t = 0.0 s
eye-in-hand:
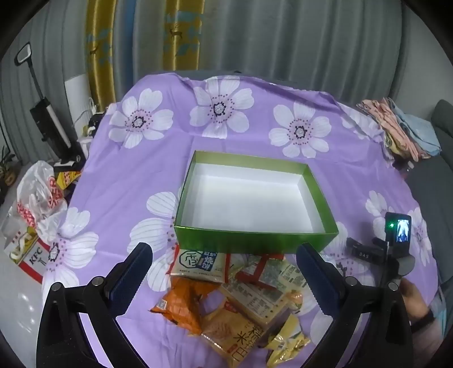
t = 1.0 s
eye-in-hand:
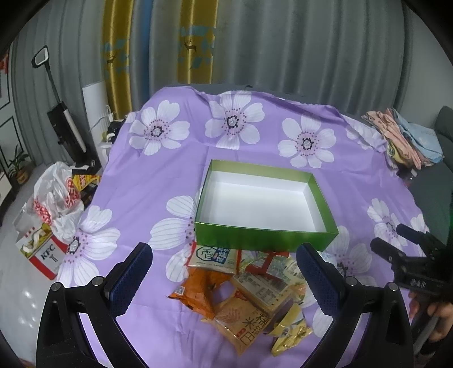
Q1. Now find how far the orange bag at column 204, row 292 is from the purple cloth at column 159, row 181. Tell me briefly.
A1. Just about 32.0 cm.

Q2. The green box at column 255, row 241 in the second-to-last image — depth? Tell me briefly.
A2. 25.3 cm or so.

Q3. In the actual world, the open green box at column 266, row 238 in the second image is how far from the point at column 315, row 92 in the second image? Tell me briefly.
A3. About 103.9 cm apart.

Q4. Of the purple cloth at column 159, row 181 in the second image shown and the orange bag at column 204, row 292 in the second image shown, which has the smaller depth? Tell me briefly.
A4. The closer one is the orange bag.

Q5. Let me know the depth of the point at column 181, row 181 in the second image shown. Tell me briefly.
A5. I'd say 45.3 cm.

